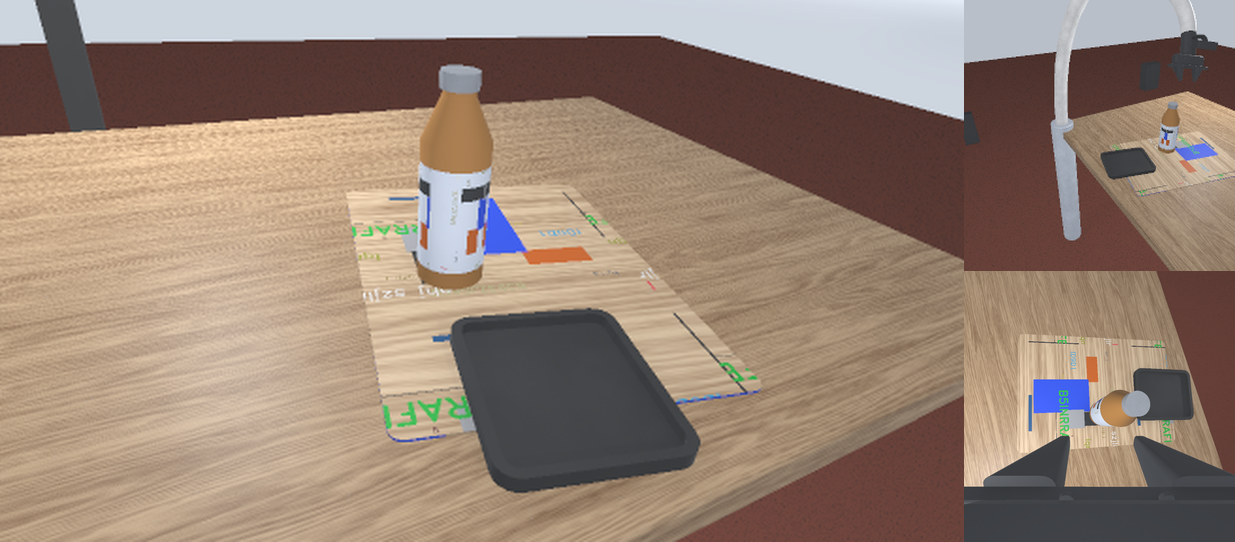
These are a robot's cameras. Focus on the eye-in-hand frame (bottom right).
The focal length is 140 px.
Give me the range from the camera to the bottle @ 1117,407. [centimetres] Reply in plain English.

The bottle @ 1117,407 appears at a camera distance of 18.9 centimetres.

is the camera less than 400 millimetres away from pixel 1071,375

yes

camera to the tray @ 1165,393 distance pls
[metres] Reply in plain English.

In this image, the depth of the tray @ 1165,393 is roughly 0.376 metres.

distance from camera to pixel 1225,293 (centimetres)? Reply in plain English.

Seen from the camera, pixel 1225,293 lies at a depth of 142.6 centimetres.

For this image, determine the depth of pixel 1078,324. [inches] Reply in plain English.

Seen from the camera, pixel 1078,324 lies at a depth of 13.7 inches.

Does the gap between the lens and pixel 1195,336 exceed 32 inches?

yes

